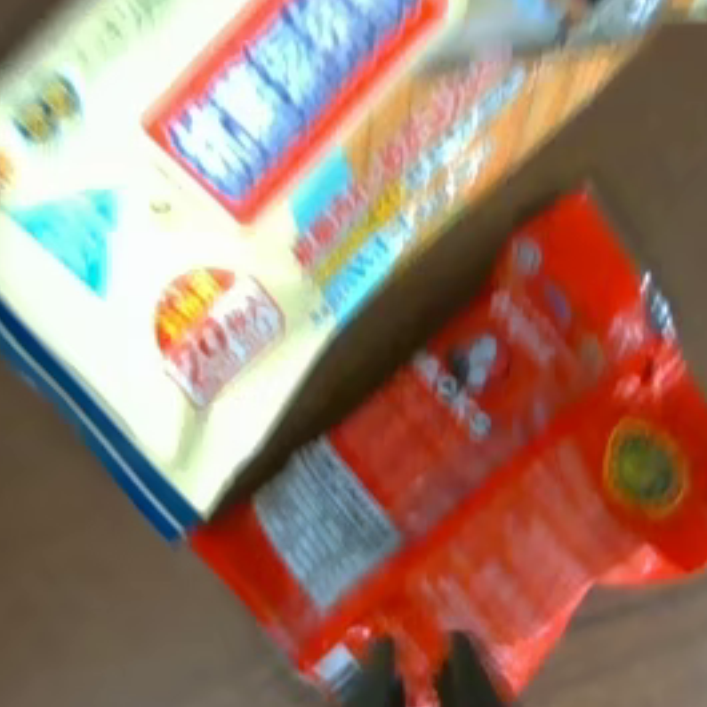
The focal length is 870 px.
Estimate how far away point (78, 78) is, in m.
0.239
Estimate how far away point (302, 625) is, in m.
0.250
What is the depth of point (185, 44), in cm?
23.9
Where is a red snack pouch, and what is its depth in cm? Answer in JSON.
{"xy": [537, 476], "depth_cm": 24.4}
